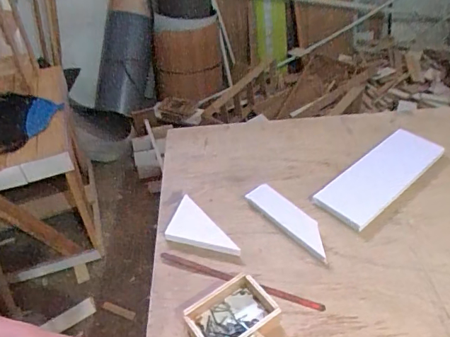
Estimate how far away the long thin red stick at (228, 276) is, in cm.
75.0
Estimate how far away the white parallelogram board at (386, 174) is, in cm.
90.0
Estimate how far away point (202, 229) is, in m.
0.808
